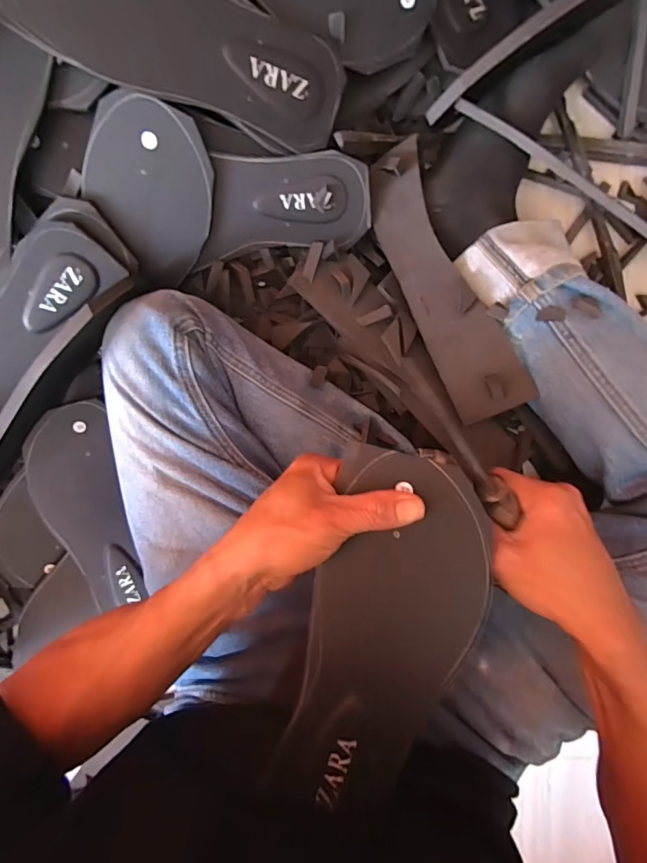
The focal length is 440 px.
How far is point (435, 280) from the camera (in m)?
0.398
